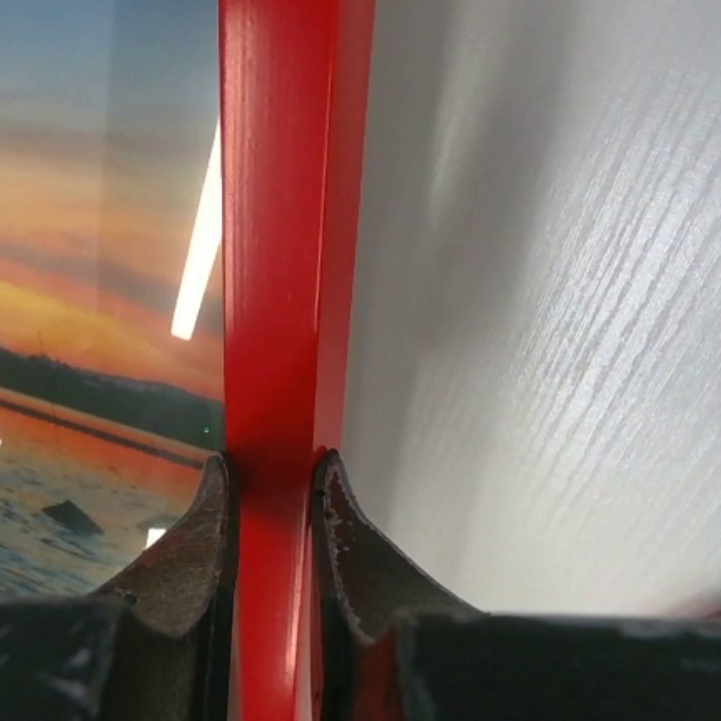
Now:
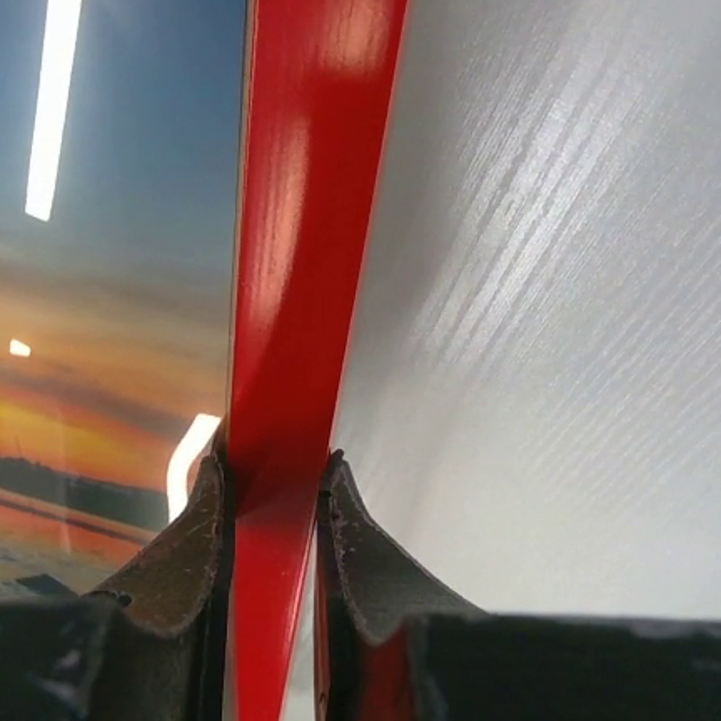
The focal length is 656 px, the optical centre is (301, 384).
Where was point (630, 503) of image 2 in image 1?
[560, 230]
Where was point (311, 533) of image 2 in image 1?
on the gripper
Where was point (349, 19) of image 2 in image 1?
out of view
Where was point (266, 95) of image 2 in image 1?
moved
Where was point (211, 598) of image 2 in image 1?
on the gripper
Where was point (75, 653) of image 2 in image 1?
on the gripper
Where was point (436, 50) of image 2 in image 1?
out of view
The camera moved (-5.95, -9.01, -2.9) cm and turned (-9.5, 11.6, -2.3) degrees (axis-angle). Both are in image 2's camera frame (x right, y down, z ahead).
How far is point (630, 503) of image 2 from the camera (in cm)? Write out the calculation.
Match in image 1: (560, 230)
Lens distortion: small
With the camera's turn undone = (560, 230) rotated by (9.5, -11.6, 2.3) degrees = (433, 130)
Disparity in y = 130 - 503 = -373 px
Pixels from centre = 130 - 384 = -254 px
Depth = (focal length · move down - pixels from centre · move ahead) / disparity = (656 · (-9.01) - (-254) · (-2.9)) / (-373) = (-5910.56 - 736.6) / (-373) = -6647.16 / (-373) = 17.8 cm
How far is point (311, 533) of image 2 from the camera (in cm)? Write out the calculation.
Match in image 1: it moves with the camera, so can't triangulate
Estimated depth ≈ 10.1 cm
